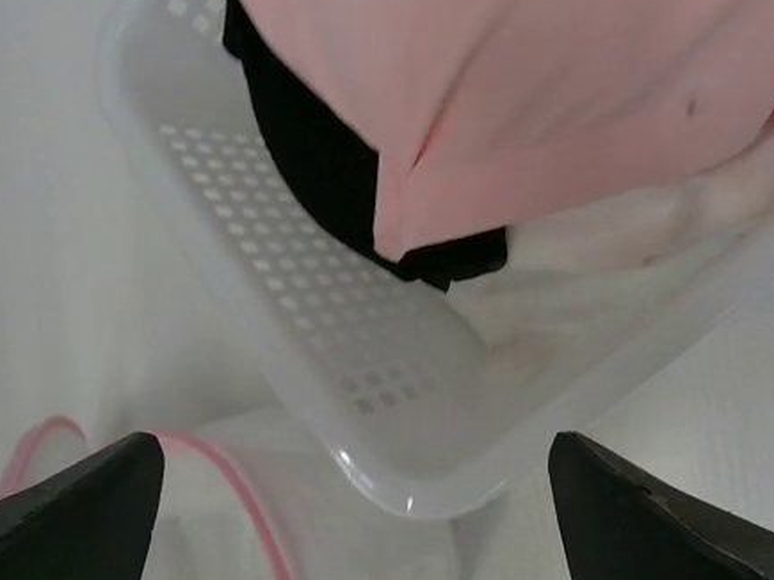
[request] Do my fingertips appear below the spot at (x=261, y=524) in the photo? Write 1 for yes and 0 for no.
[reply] 0.
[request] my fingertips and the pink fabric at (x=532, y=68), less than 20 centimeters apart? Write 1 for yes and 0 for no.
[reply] 1
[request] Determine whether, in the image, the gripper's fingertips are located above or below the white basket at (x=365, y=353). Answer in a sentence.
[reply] In the image, the gripper's fingertips are below the white basket at (x=365, y=353).
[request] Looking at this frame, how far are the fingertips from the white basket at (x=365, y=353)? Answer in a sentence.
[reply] The white basket at (x=365, y=353) lies roughly 12.9 centimeters from the fingertips.
